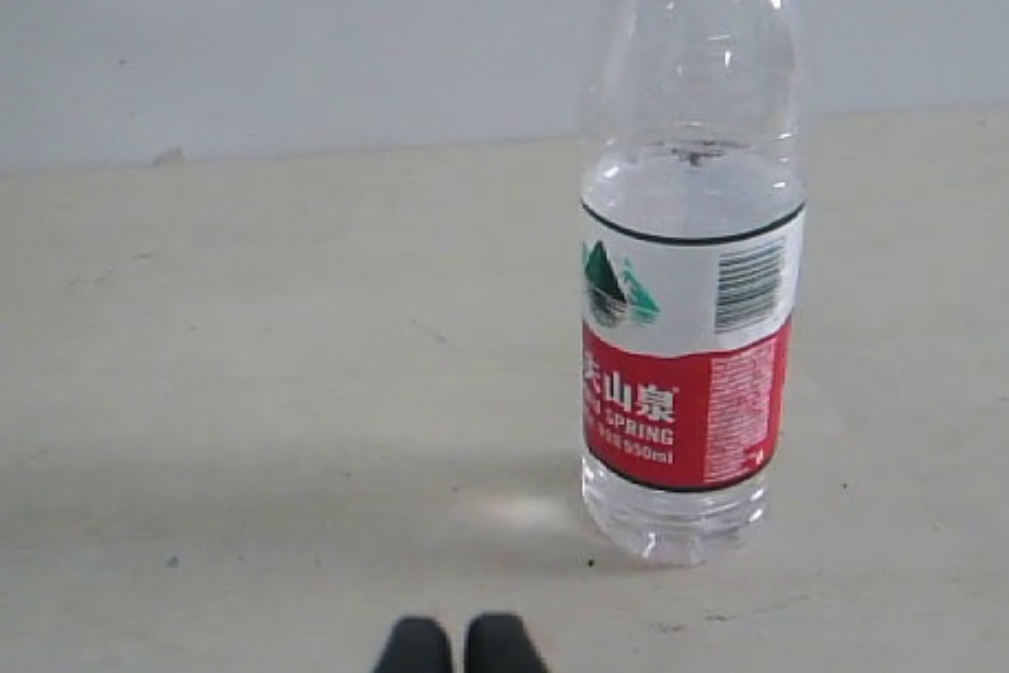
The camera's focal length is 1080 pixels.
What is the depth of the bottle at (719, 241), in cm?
30.7
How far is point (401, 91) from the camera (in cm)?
64.8
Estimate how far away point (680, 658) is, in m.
0.332
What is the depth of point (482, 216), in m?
0.589
